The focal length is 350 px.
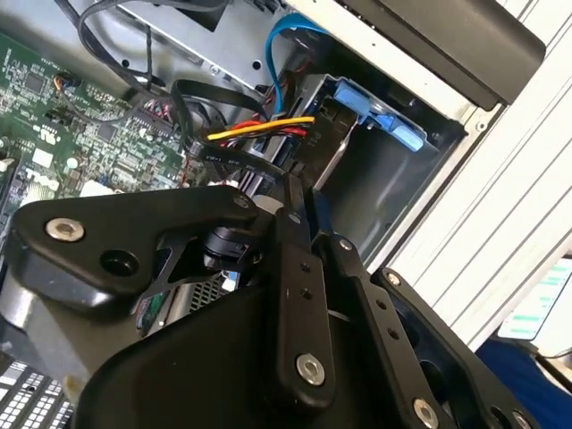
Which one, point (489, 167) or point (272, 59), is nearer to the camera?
point (272, 59)

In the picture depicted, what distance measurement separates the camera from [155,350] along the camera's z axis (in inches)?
2.43

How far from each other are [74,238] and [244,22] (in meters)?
0.170

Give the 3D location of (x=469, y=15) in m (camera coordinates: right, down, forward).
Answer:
(0.075, -0.080, 0.141)

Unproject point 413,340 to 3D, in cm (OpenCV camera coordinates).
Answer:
(3.7, 3.7, 10.2)

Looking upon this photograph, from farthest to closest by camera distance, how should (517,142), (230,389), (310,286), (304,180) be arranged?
(517,142) > (304,180) > (310,286) > (230,389)

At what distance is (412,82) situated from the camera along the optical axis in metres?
0.148

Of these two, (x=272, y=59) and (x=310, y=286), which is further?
(x=272, y=59)

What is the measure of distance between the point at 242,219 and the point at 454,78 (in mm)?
112

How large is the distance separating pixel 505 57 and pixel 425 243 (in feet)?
0.844

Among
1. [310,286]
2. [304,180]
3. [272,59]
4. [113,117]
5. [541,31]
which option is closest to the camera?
[310,286]

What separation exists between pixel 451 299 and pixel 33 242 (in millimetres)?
432

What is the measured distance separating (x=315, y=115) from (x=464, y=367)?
0.120 metres

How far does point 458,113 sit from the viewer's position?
15.5cm

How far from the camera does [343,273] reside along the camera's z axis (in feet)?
0.345

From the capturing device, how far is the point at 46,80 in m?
0.270

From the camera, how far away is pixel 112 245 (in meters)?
0.071

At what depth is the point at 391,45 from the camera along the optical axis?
14.2cm

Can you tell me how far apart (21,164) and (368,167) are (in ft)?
0.919

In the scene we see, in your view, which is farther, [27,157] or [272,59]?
[27,157]

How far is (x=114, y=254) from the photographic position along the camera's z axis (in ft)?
0.232

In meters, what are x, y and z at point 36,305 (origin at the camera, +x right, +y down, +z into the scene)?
(-0.046, 0.017, 0.064)

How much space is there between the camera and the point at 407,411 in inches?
2.48
